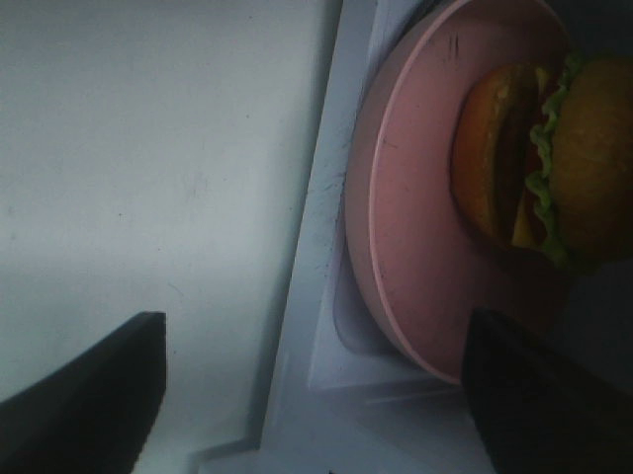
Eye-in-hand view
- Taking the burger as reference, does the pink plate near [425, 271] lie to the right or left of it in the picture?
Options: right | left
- left
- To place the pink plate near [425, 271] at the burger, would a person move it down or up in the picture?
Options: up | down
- up
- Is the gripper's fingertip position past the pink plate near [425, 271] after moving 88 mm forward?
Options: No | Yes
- No
